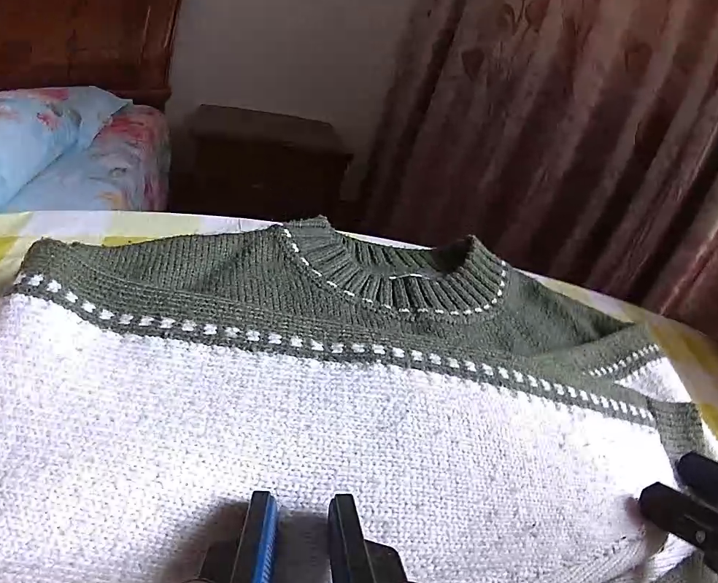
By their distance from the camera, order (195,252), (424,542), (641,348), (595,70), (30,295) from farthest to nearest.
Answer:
(595,70)
(641,348)
(195,252)
(30,295)
(424,542)

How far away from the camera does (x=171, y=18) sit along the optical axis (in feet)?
3.723

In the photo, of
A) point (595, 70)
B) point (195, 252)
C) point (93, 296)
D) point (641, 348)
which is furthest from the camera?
point (595, 70)

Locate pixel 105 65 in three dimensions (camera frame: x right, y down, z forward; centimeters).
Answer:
(-74.7, -76.7, 112.9)

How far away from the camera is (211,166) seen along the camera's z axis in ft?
4.002

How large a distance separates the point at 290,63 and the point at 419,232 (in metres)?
0.767

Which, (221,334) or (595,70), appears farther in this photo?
(595,70)

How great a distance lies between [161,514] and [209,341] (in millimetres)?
77

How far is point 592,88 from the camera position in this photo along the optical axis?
65.2cm

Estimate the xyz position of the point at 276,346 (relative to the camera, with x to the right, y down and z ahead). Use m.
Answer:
(-0.032, 0.021, 0.170)

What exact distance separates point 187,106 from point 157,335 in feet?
4.968

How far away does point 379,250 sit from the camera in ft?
0.943

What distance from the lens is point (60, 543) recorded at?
7.5 cm

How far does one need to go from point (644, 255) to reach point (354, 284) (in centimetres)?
48.0

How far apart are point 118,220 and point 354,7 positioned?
1.445 metres

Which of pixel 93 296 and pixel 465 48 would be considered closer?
pixel 93 296

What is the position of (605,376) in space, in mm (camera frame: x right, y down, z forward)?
(154, 44, 244)

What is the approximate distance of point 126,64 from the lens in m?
1.156

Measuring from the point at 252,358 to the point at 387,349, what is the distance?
5.7 cm

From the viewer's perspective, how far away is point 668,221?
1.581ft

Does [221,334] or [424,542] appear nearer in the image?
[424,542]

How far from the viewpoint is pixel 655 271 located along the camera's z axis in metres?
0.501

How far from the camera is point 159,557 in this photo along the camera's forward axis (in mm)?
85
